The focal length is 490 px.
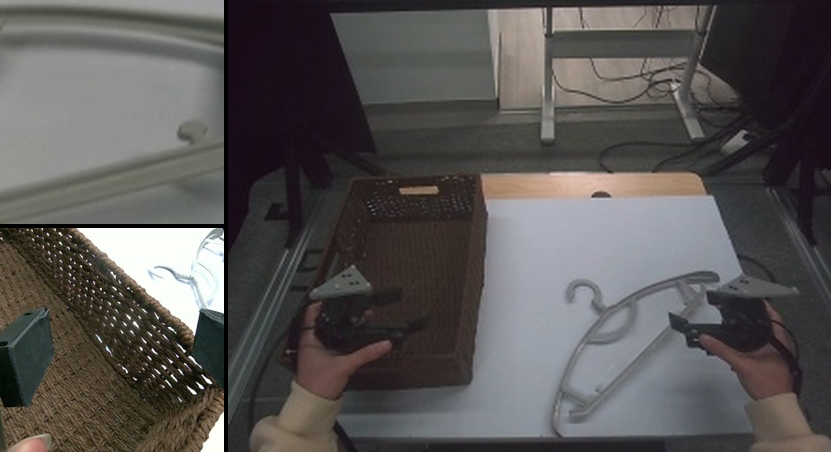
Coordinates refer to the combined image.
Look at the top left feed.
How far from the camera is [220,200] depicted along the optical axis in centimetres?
19.8

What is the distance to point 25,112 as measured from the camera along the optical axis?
0.679 ft

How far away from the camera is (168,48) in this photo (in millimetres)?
230

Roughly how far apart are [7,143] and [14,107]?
0.017m

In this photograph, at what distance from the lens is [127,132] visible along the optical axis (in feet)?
0.681

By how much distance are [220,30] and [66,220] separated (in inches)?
4.27

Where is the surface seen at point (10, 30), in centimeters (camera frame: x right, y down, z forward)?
(-4.8, -3.8, 22.6)

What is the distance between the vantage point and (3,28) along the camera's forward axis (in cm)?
22.5

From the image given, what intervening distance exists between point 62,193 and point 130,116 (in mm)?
44

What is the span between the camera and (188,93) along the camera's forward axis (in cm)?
21.9

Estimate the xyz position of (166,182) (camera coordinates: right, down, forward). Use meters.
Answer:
(0.019, 0.026, 0.199)

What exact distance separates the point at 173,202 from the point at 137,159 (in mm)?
21

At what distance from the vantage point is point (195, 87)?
0.221m

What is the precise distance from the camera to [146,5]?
9.47 inches

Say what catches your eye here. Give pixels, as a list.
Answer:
- hanger (82, 12)
